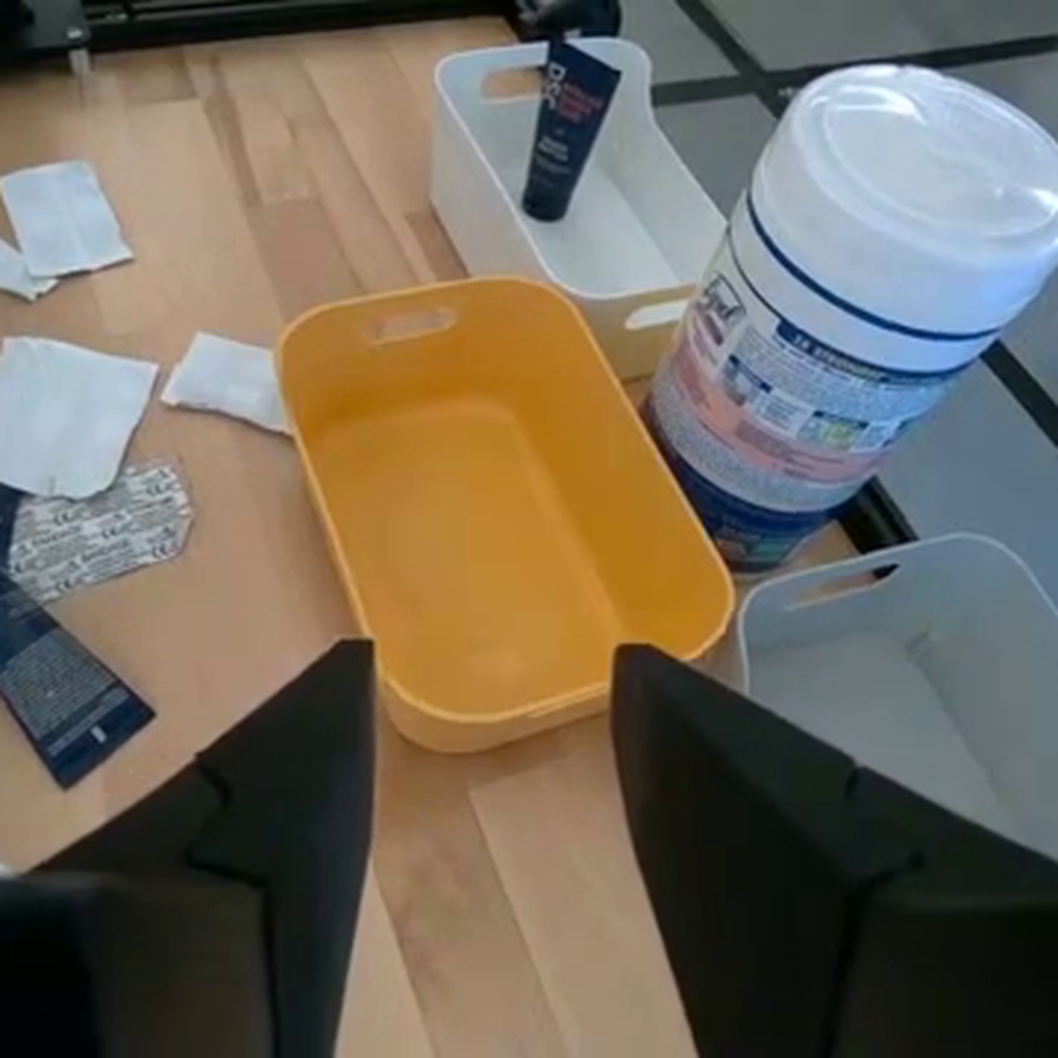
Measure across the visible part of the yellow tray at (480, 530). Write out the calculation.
Real size ≈ 15.5 cm
Opposite edges: (333, 555), (651, 441)
Apparent size = sqrt((651 - 333)^2 + (555 - 441)^2) = 338 px
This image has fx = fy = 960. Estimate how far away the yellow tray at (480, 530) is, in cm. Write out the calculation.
Distance = focal length * real size / apparent size = 960 * 15.5 / 338 = 44.0 cm
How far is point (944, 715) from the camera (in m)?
0.442
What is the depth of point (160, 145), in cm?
58.9
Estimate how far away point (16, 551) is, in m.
0.432
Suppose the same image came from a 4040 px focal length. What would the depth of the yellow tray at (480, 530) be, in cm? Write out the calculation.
Distance = focal length * real size / apparent size = 4040 * 15.5 / 338 = 185.3 cm
